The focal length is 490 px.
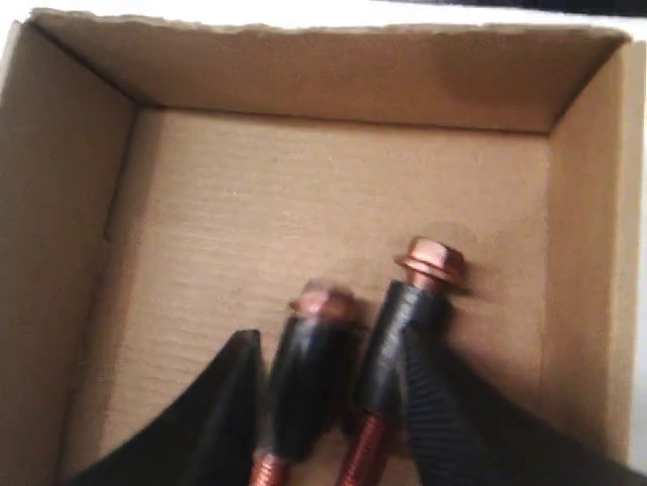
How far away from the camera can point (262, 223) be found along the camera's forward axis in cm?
15.5

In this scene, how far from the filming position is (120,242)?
6.37 inches

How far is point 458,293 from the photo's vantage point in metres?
0.14

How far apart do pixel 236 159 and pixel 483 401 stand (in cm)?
10.7

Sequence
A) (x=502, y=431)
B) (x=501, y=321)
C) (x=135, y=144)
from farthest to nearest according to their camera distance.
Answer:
(x=135, y=144) → (x=501, y=321) → (x=502, y=431)

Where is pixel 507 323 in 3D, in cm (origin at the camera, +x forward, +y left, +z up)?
(13.8, -5.1, -2.8)

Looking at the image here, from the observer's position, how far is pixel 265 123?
161 mm

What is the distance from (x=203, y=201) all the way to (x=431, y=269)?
77mm

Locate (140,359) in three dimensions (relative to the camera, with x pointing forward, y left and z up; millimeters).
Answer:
(153, 57, -43)

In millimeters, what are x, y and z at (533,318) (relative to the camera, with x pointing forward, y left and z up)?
(138, -57, -27)

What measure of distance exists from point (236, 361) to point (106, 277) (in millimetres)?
85

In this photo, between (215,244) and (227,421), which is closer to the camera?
(227,421)

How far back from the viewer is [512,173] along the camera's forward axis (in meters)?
0.15

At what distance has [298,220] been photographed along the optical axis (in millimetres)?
153

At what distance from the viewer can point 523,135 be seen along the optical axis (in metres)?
0.15

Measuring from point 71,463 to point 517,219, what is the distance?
15.1cm

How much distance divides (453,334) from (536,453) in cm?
6.9

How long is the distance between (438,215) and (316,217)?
0.04 metres

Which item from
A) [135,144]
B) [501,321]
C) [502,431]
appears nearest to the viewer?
[502,431]

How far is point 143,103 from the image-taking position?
0.17 m

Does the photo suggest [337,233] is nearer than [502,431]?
No

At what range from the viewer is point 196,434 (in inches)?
2.94
